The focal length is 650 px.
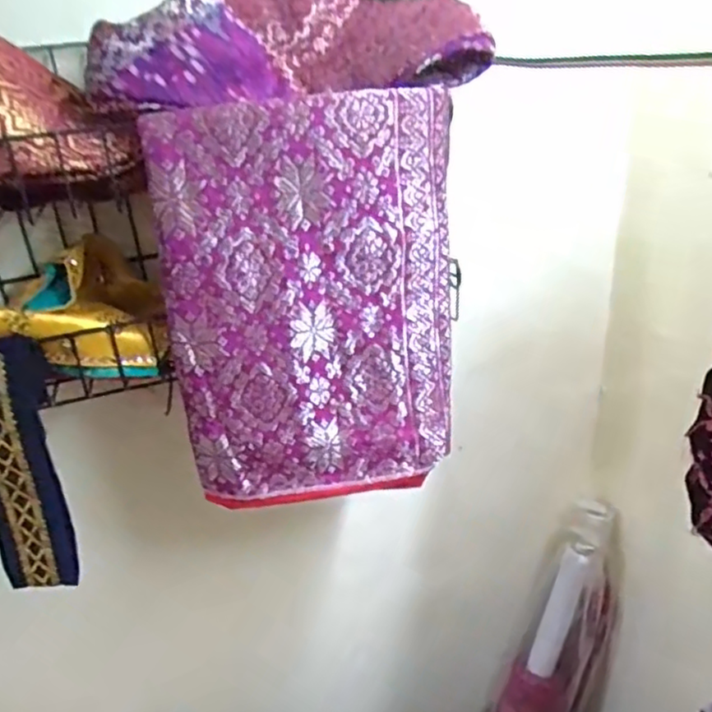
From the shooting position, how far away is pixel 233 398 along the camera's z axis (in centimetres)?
47.0

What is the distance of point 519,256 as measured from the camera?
2.196ft

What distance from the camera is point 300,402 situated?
0.489m

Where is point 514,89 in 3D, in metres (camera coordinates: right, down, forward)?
(0.145, -0.245, 0.597)

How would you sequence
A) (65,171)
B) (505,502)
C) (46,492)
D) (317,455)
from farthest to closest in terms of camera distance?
(505,502)
(317,455)
(46,492)
(65,171)

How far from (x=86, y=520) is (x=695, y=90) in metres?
0.654

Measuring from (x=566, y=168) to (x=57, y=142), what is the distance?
1.537 feet

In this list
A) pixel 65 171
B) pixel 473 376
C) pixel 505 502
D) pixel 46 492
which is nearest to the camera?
pixel 65 171

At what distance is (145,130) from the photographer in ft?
1.286

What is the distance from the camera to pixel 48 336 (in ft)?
1.406

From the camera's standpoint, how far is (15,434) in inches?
16.81

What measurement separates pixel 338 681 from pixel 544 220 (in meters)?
0.618

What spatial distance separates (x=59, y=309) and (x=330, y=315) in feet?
0.618

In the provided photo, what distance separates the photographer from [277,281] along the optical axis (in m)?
0.450

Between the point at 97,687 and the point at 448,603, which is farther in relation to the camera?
the point at 448,603

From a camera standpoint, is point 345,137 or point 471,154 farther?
point 471,154

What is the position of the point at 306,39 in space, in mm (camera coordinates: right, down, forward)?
(-36, -230, 473)

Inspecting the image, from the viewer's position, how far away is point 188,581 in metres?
0.698

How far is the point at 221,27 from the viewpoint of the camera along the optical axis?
414 millimetres

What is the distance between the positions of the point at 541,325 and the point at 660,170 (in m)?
0.193

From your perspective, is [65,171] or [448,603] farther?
[448,603]

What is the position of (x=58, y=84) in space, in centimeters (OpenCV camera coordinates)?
(-19.2, -17.6, 42.1)

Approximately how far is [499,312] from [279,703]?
1.787ft
